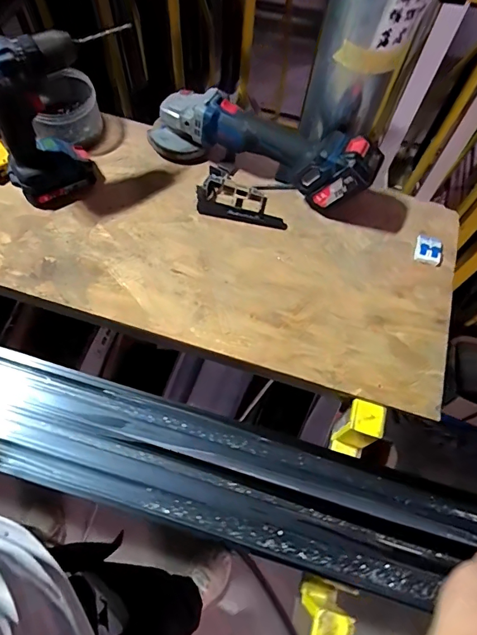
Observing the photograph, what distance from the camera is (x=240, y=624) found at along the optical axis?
1.209 meters

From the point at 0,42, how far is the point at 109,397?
44.3 cm

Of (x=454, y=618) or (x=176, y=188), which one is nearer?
(x=454, y=618)

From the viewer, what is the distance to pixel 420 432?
1.469 m

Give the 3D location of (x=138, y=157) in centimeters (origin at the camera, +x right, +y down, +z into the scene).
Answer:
(-16.8, -27.0, 71.5)

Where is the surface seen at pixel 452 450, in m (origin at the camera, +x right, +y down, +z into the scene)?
(0.742, 0.460, 1.473)

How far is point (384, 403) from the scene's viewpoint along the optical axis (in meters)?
0.576

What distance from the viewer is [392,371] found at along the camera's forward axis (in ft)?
1.942

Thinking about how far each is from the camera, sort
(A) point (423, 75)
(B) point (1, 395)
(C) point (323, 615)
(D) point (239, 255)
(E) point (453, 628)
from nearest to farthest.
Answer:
(E) point (453, 628), (C) point (323, 615), (B) point (1, 395), (D) point (239, 255), (A) point (423, 75)

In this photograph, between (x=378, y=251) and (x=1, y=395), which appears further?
(x=378, y=251)

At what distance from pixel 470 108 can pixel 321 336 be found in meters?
0.666

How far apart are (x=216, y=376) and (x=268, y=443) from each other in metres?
0.441

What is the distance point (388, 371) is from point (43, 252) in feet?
1.754

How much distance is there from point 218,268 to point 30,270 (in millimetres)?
276

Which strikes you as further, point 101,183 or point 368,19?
point 101,183

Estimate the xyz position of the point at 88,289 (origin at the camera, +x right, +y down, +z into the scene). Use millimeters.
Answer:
(-218, -41, 617)

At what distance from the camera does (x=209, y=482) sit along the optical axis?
1.644 ft

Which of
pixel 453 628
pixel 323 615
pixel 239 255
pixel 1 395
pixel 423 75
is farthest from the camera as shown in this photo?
pixel 423 75

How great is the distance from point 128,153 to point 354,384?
0.525m

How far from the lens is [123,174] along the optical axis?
71.3cm

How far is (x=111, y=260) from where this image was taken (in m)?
0.640

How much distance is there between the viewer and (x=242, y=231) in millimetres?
673

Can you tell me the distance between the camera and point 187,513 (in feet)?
1.591
